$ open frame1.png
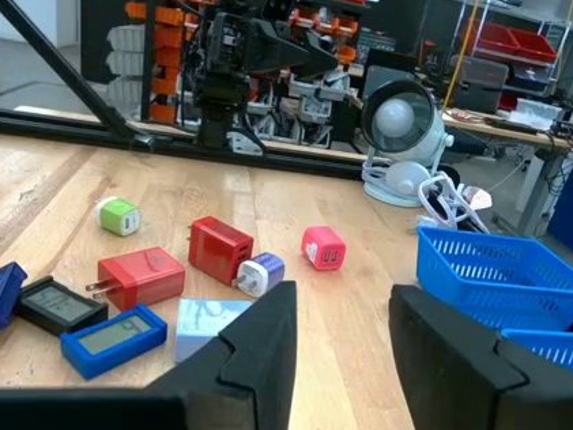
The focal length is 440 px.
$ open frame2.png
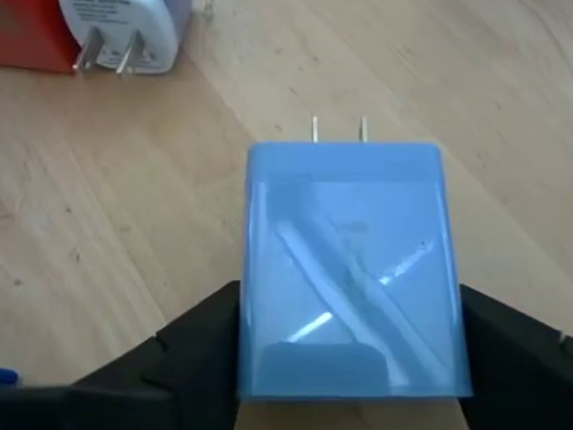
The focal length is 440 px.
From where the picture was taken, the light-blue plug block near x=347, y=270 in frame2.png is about 0.1 metres away.
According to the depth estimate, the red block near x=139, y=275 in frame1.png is 0.4 metres from the camera.
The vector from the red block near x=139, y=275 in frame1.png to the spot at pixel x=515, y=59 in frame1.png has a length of 4.0 metres.
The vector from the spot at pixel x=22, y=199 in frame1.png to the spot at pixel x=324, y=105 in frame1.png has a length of 2.0 metres.
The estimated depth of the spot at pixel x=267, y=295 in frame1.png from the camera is 0.1 metres.
